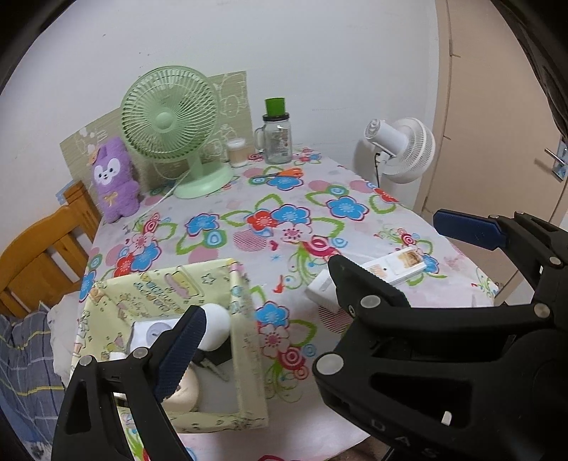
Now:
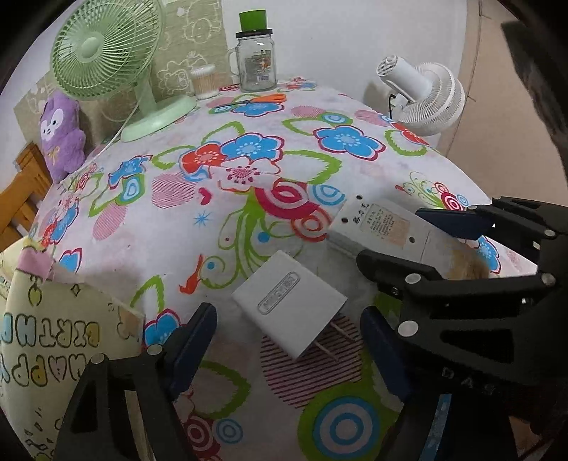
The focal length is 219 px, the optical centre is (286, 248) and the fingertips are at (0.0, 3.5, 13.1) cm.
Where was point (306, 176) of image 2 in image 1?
[326, 233]
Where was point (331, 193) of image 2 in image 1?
[341, 242]
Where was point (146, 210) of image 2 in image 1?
[234, 252]
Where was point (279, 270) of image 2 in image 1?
[325, 276]
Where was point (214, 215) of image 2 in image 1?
[282, 255]
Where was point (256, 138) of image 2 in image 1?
[292, 208]
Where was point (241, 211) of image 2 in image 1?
[297, 253]
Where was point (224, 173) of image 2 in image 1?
[282, 232]
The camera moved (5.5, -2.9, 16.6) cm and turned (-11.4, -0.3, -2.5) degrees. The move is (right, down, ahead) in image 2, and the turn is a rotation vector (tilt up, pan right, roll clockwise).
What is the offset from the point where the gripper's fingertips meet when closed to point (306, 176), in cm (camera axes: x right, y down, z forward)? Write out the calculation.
In image 1: (326, 233)
Lens distortion: small
Without the rotation = (326, 233) rotated by (11.4, 0.3, 2.5) degrees = (330, 190)
Shift in x = 330 − 306 = 24 px
Pixels from centre = 330 − 286 = 44 px
Depth = (focal length × move right − pixels from centre × move ahead) ÷ shift = (219 × 5.5 − 44 × 16.6) ÷ 24 = (1204.5 − 730.4) ÷ 24 = 474.1 ÷ 24 = 19.8 cm
Right of the camera ≈ 1.9 cm
Down from the camera ≈ -6.8 cm
Offset = (right, down, depth) − fingertips = (1.9, -6.8, 19.8) − (0.0, 3.5, 13.1) = (1.9, -10.3, 6.7) cm
Between the fingers? no
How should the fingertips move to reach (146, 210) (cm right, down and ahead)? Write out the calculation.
In image 1: (234, 252)
Lens distortion: too large to triangulate
Depth by eye ≈ 17.8 cm
Right of the camera ≈ -13.6 cm
Down from the camera ≈ -3.7 cm
Offset = (right, down, depth) − fingertips = (-13.6, -3.7, 17.8) − (0.0, 3.5, 13.1) = (-13.6, -7.2, 4.7) cm
Between the fingers? no
